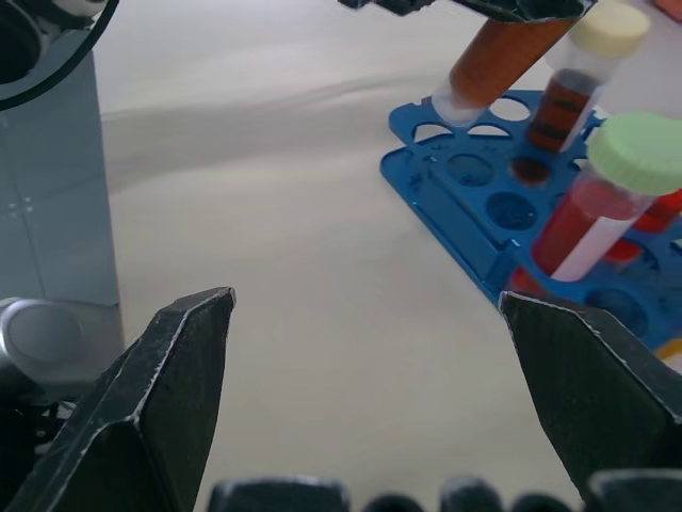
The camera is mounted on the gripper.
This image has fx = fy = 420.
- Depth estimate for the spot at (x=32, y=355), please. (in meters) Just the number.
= 0.308
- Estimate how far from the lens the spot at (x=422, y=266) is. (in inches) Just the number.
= 10.5
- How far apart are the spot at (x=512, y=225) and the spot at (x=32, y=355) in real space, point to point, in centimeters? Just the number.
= 34.7
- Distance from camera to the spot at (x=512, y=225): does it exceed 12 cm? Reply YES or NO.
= YES.
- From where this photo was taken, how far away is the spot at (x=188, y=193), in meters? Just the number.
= 0.293
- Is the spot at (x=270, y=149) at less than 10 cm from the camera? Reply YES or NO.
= NO.
